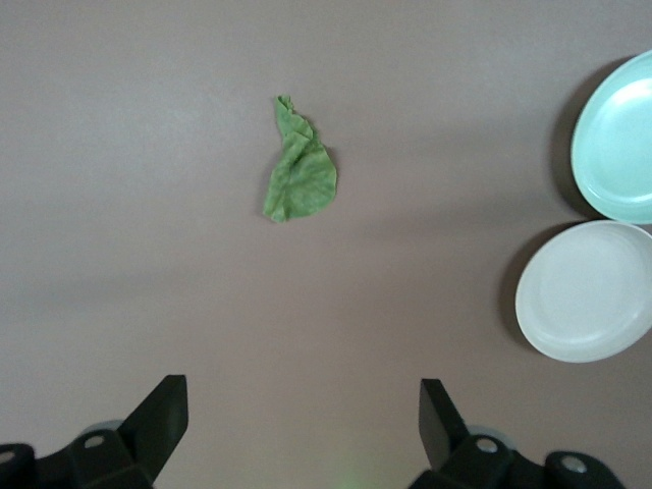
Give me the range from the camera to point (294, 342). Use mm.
Its depth is about 553 millimeters.
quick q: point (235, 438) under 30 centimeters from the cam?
No
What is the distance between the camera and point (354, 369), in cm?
It's roughly 56.6 centimeters from the lens.
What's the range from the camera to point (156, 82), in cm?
It's roughly 45.2 centimeters from the lens.
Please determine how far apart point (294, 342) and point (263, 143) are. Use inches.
Approximately 10.7 inches.
